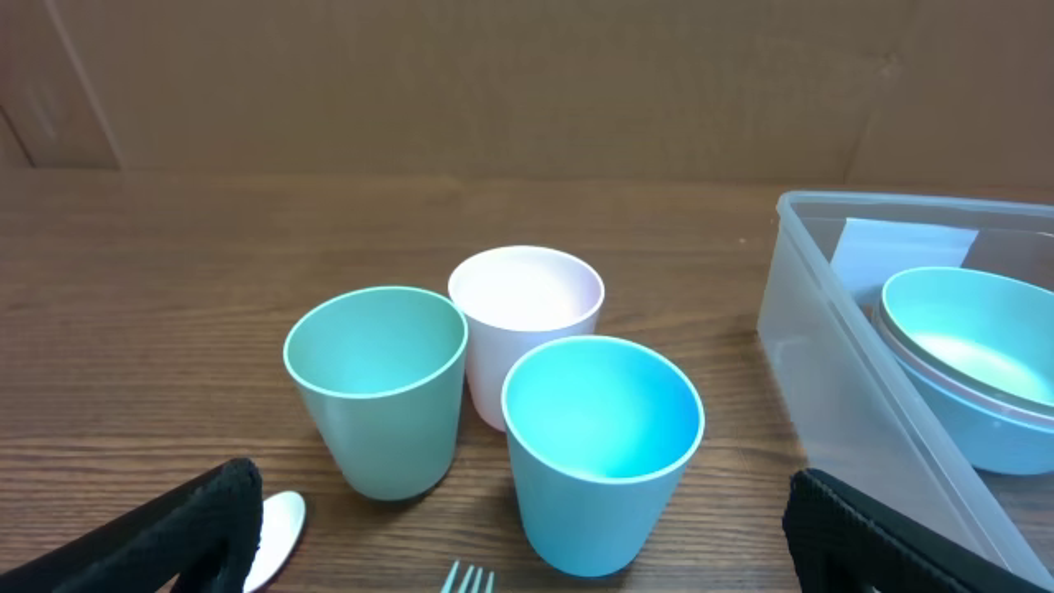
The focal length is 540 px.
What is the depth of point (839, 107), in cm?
55.3
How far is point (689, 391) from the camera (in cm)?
20.9
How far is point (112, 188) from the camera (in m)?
0.545
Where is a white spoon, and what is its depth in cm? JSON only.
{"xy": [284, 508], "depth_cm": 24.9}
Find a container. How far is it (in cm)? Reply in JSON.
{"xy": [858, 238], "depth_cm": 33.2}
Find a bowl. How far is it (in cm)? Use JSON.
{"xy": [964, 320], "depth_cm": 33.6}
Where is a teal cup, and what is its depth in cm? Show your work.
Pixel: (374, 346)
Edges: (350, 293), (444, 474)
Apparent span = √((444 - 350)² + (474 - 293)²) = 204 px
Physical span ≈ 9.9 cm
Distance = focal length · physical span / apparent span = 540 · 9.9 / 204 = 26.2 cm
